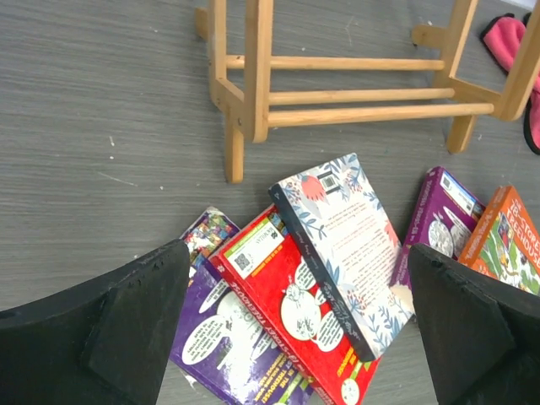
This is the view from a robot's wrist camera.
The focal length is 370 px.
Drag the orange book at (505,253) horizontally toward the nearest side edge of the frame. Which of its sides is at the back, right or left? Answer: left
Turning the image 90 degrees counterclockwise, in which half would the purple book at (449,208) land, top or bottom? Answer: top
If the orange book at (505,253) were dragged vertically to the bottom of the photo, would the bottom-left quarter contain it? Answer: no
A tool is carried from the purple book at (449,208) straight over to the red book at (260,263). Does it head right or left in the picture? Answer: left
